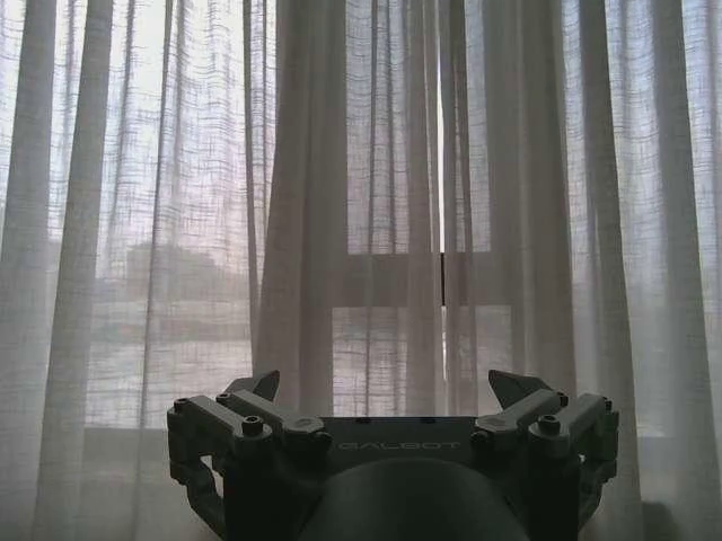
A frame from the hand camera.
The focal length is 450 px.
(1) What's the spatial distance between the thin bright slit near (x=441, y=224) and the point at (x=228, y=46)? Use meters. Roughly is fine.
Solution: Estimated: 4.09 meters.
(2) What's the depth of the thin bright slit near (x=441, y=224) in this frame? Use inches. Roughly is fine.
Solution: Depth: 219 inches.
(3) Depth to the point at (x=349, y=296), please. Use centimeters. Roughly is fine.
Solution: The depth is 571 centimeters.
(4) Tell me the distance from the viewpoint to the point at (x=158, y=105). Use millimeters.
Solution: Around 6581 millimeters.
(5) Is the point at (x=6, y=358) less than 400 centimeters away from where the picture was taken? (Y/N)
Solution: N
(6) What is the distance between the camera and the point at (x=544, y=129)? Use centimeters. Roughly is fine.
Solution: 551 centimeters or so.
